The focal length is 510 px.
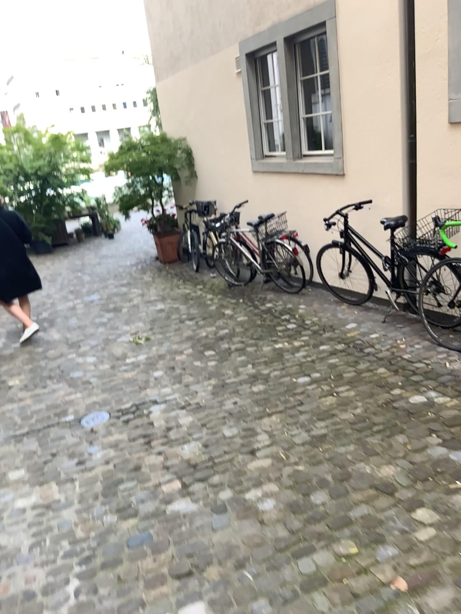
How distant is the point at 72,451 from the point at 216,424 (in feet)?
2.81

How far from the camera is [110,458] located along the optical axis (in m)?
2.89

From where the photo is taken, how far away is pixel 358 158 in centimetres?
485

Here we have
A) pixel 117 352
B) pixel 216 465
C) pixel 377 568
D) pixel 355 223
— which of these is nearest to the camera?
pixel 377 568

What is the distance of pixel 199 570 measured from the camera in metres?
2.01

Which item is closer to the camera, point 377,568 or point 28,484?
point 377,568

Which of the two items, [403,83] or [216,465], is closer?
[216,465]

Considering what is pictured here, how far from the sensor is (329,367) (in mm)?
3758

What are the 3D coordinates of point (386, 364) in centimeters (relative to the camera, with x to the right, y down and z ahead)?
(112, 46, 367)

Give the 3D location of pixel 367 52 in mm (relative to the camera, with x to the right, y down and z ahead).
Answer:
(1188, -2134, 4434)

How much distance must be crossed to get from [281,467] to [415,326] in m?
2.25

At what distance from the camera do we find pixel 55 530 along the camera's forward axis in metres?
2.35

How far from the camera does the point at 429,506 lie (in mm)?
2184

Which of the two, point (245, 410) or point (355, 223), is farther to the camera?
point (355, 223)

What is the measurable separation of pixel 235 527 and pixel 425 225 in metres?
3.01

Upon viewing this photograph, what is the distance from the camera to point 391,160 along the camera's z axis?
4438mm

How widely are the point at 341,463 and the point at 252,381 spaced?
3.91 feet

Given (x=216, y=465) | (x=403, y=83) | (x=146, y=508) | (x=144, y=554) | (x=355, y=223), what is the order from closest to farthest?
(x=144, y=554) → (x=146, y=508) → (x=216, y=465) → (x=403, y=83) → (x=355, y=223)

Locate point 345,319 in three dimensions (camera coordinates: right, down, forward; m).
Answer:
(1.08, 0.17, 4.80)

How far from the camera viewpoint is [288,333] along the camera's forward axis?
462cm

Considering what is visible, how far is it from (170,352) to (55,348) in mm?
1277

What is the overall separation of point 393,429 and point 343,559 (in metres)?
0.99

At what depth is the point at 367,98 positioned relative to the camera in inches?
178
